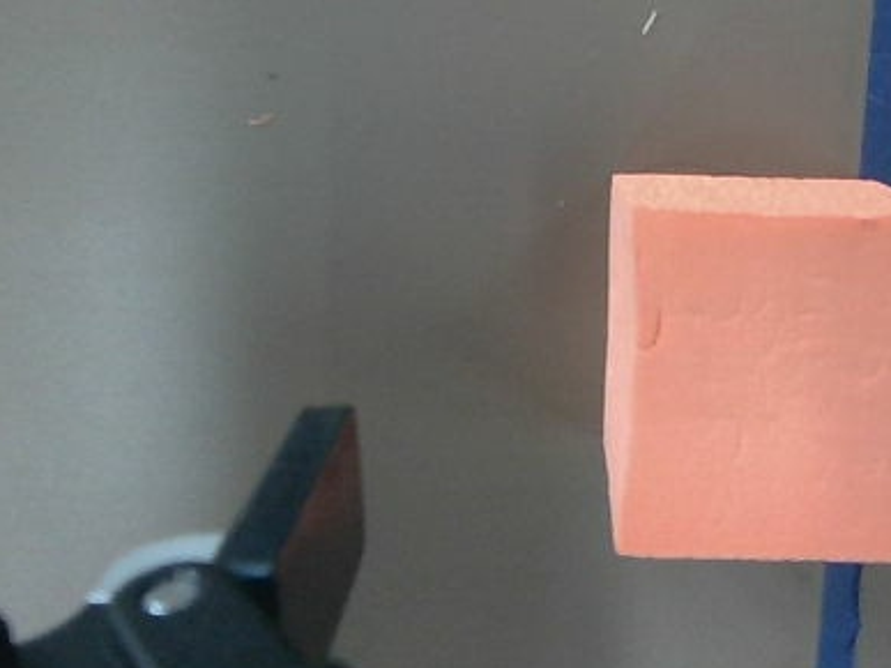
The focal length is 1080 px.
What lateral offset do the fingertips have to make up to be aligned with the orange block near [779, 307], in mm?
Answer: Right: 19 mm.
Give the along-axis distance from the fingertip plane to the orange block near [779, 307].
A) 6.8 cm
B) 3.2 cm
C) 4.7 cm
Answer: B) 3.2 cm
